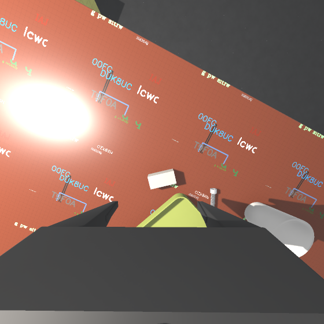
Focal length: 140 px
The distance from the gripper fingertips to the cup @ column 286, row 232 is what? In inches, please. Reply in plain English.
I estimate 12.7 inches.

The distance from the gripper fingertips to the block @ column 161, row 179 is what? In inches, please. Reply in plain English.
I estimate 6.0 inches.

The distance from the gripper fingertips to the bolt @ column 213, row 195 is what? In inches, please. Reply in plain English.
I estimate 8.6 inches.

